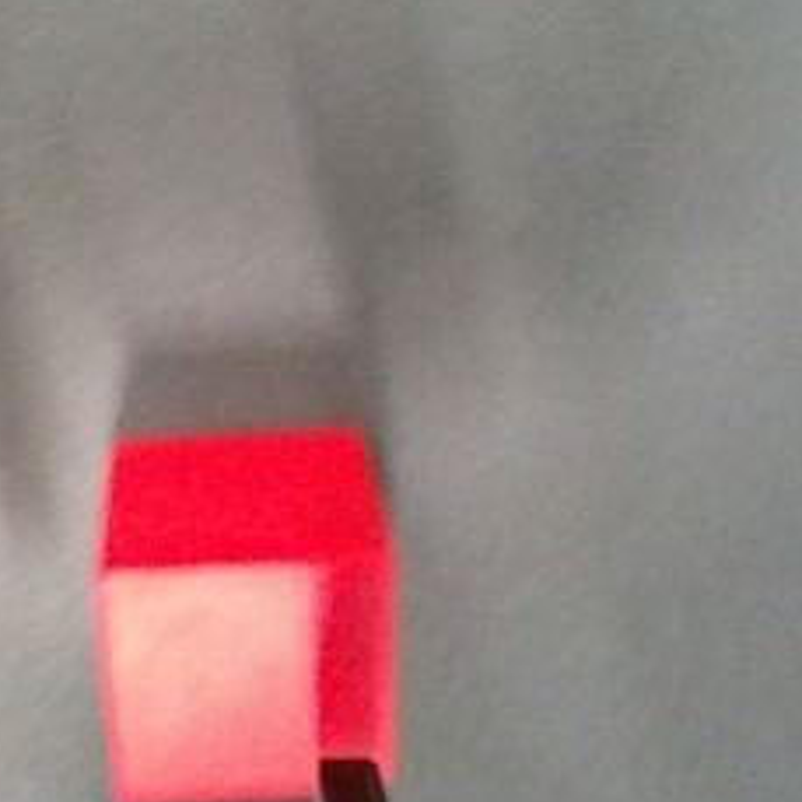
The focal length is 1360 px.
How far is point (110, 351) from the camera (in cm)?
18.2
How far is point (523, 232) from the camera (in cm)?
17.8
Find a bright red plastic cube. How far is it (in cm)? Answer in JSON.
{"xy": [246, 572], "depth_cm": 15.4}
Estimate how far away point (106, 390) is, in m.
0.184
